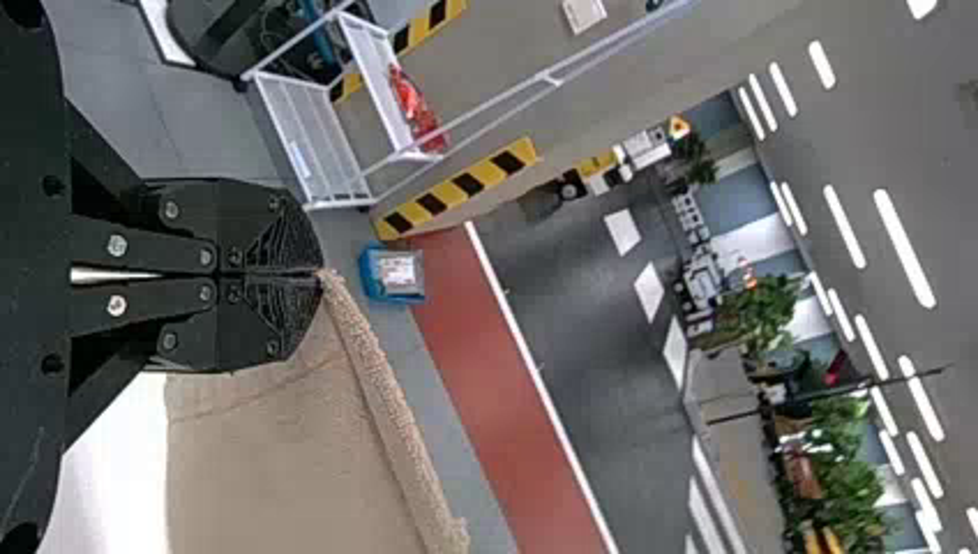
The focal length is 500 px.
range to the red floor strip - 2.6 metres.
Euclidean the blue bin at (370, 275)–the white metal rack at (312, 139) - 0.6 metres.
